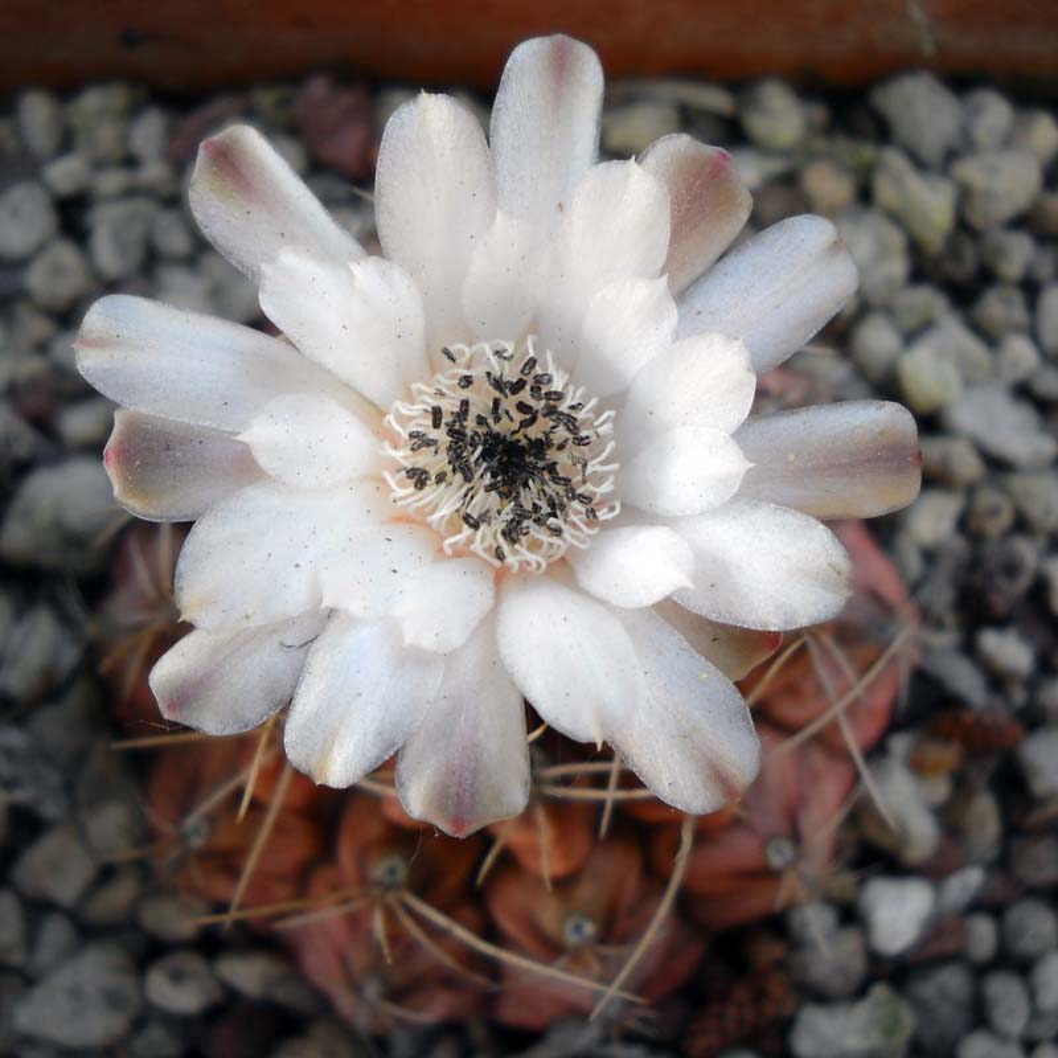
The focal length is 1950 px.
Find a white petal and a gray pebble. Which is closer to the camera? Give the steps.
White petal: at (185, 363), depth ≈ 13.0 cm
Gray pebble: at (83, 1000), depth ≈ 17.8 cm
Compare the depths: 13.0 < 17.8
Answer: white petal
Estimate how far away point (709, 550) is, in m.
0.131
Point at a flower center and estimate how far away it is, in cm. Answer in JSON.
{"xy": [503, 456], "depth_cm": 14.1}
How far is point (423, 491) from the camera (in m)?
0.139
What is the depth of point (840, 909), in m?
0.188
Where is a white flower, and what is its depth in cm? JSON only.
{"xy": [493, 454], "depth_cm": 14.1}
